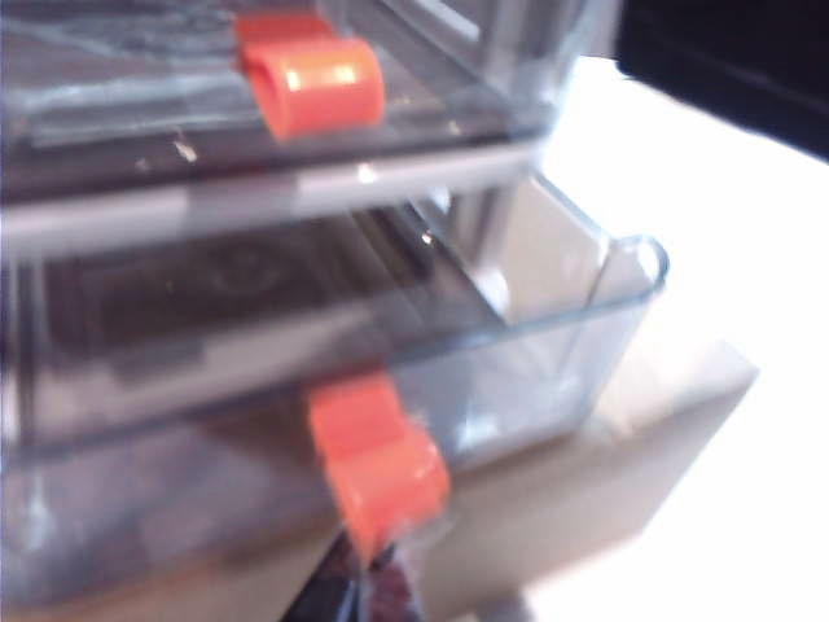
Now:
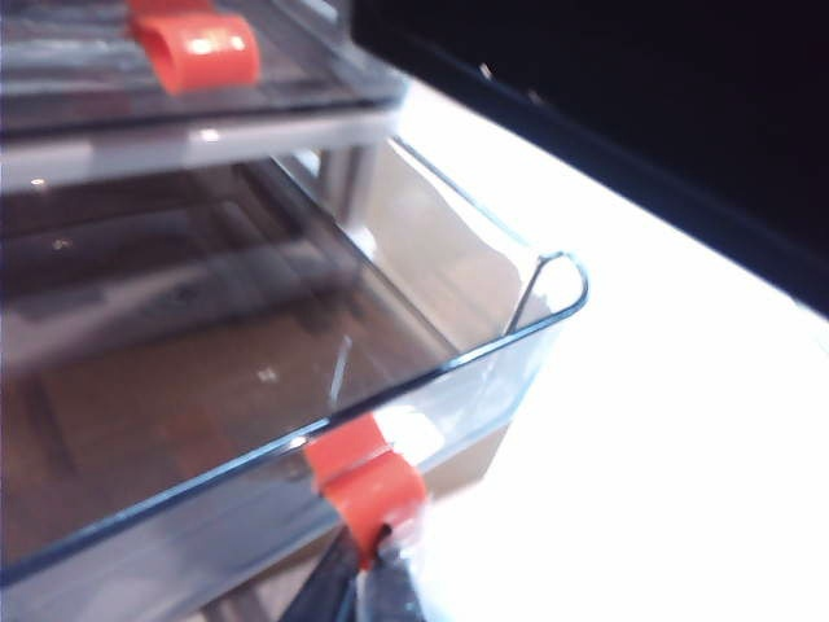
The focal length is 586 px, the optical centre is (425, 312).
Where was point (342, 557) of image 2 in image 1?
on the gripper
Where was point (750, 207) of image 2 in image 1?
on the gripper
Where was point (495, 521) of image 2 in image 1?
[672, 602]
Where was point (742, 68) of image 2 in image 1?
on the gripper
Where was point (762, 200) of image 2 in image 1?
on the gripper
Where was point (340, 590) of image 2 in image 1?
on the gripper
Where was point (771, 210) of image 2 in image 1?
on the gripper
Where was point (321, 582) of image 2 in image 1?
on the gripper
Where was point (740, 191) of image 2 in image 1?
on the gripper
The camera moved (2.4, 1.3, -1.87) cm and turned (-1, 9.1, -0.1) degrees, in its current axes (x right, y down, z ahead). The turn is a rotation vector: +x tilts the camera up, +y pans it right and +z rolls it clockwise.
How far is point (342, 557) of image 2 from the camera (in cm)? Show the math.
In image 1: it moves with the camera, so can't triangulate
Estimated depth: about 8.6 cm
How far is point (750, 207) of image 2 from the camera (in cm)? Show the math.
In image 1: it moves with the camera, so can't triangulate
Estimated depth: about 7.7 cm
